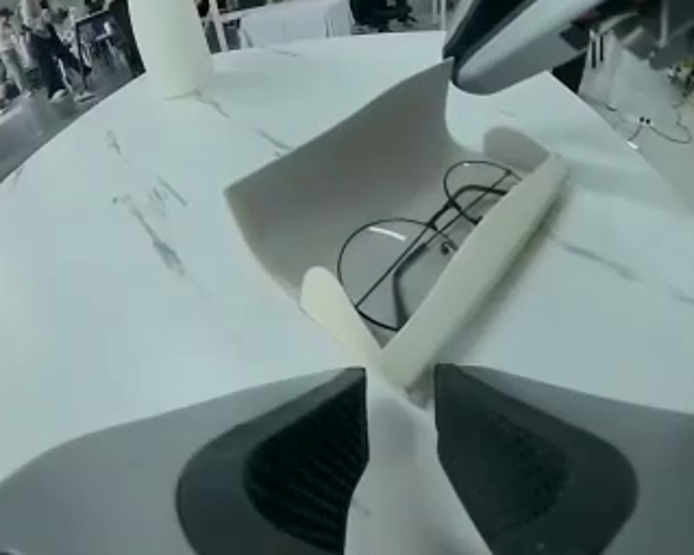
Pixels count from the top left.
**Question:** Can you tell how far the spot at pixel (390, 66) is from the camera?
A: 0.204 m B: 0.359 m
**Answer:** B

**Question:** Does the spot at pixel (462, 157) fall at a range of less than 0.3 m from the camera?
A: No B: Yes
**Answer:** B

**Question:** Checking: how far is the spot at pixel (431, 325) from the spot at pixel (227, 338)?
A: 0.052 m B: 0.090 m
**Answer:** B

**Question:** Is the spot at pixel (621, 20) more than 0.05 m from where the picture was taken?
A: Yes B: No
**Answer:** A

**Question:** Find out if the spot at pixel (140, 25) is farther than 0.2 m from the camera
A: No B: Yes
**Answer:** B

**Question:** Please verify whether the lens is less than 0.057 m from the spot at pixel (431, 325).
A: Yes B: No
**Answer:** B

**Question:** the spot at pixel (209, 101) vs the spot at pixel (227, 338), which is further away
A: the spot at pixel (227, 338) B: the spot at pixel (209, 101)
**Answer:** B

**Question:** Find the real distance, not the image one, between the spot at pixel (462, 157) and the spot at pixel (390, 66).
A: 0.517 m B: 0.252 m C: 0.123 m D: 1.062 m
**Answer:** B

